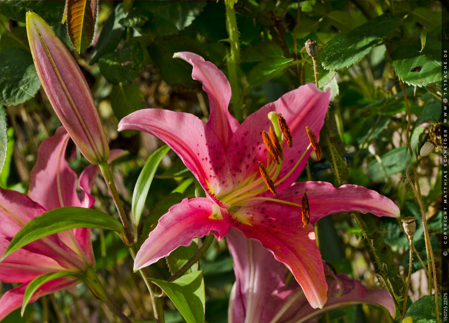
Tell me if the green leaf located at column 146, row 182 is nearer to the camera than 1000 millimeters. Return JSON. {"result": true}
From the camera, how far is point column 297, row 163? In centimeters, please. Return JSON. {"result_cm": 40.8}
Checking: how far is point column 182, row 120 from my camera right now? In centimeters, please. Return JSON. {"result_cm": 38.7}
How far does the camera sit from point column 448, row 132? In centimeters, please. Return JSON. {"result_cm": 46.4}
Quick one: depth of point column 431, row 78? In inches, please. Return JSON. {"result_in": 16.8}
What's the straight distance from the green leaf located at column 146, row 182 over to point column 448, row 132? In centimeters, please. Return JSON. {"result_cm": 20.8}
